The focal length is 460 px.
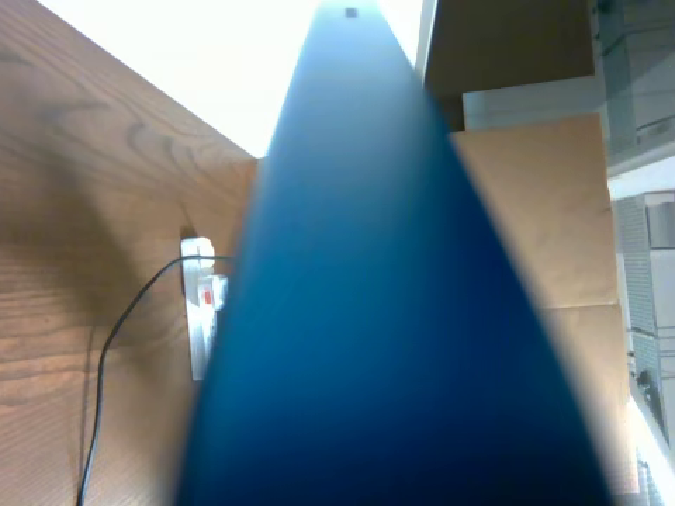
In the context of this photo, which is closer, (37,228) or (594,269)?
(37,228)

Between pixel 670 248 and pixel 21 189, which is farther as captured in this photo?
pixel 670 248

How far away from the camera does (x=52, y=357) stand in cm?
39.1

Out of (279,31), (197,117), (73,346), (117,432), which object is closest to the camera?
(73,346)

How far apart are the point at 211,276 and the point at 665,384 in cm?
308.0

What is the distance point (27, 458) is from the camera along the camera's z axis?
35.3 centimetres

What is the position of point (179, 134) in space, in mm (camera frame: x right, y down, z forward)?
(-238, -178, 683)

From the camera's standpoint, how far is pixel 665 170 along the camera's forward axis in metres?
2.56

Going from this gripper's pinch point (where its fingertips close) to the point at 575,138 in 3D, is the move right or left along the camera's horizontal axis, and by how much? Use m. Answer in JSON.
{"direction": "right", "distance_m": 0.500}

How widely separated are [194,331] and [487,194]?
2.161 feet

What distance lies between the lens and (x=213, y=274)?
0.65m

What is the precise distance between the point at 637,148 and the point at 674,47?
780mm

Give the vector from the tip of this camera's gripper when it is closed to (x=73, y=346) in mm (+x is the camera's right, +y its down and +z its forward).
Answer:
(-242, 53, 323)

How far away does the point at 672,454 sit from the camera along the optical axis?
2.70 m

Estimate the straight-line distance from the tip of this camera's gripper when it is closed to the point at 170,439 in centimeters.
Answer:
56.1

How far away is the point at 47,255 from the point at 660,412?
132.49 inches

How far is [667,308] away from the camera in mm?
2732

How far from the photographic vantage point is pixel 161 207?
0.61m

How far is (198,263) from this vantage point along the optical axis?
0.65m

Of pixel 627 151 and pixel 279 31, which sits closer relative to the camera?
pixel 279 31

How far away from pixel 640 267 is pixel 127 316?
3.24m

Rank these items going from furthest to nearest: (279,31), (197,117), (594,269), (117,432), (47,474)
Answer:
(594,269) → (197,117) → (279,31) → (117,432) → (47,474)

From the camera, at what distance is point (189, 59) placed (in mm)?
567

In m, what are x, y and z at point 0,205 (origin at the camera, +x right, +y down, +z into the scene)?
(-0.263, -0.037, 0.352)

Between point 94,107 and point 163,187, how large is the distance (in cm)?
15.4

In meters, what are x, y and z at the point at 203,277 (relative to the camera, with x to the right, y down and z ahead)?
(-0.190, 0.035, 0.644)

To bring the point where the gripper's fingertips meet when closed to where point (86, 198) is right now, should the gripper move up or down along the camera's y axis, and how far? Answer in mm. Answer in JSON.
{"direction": "up", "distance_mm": 88}
